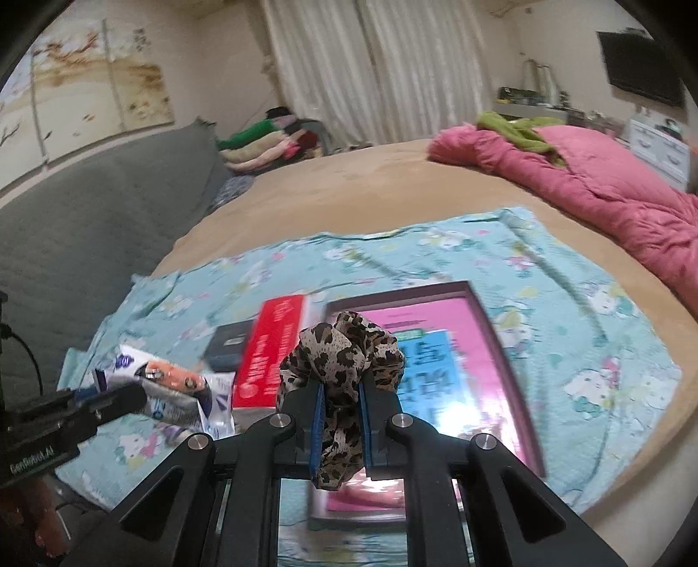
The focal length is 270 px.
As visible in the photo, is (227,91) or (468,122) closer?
(227,91)

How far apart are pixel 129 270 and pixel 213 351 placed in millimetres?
741

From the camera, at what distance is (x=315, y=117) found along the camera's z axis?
2.27 m

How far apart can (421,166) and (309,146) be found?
1407 mm

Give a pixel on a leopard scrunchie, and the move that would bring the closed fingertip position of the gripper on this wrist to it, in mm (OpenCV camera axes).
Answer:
[344, 353], offset (-1, -15, -26)

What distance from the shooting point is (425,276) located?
46.6 centimetres

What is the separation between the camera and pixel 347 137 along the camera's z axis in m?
2.43

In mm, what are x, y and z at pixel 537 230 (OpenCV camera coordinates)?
(414, -147, 454)

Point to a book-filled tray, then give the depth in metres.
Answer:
[480,340], 0.324 metres

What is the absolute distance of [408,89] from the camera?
6.836 ft

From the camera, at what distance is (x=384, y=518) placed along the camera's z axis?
0.611 feet

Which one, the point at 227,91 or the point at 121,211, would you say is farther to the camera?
the point at 227,91

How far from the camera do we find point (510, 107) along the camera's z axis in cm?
189.4

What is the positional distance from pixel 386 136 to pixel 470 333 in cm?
273.7

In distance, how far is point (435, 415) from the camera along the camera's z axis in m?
0.27

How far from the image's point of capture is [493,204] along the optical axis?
63.0 centimetres

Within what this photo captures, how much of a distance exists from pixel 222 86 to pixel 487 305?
3.02 metres

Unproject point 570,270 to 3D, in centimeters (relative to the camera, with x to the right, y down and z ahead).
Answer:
(39.8, -5.0, 34.8)

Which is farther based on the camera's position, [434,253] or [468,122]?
[468,122]
